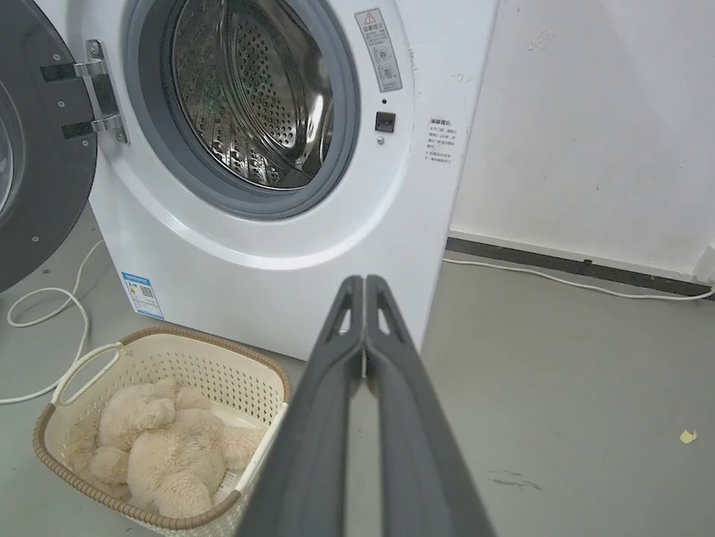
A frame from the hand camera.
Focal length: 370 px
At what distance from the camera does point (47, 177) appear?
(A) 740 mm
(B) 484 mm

B

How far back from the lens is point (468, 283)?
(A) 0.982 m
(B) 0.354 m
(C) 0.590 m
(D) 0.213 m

A

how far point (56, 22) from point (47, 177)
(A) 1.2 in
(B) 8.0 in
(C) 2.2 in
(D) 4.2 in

B

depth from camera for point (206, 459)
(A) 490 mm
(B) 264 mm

A

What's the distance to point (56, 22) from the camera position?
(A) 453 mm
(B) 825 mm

A

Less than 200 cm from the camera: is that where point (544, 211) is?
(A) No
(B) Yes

B

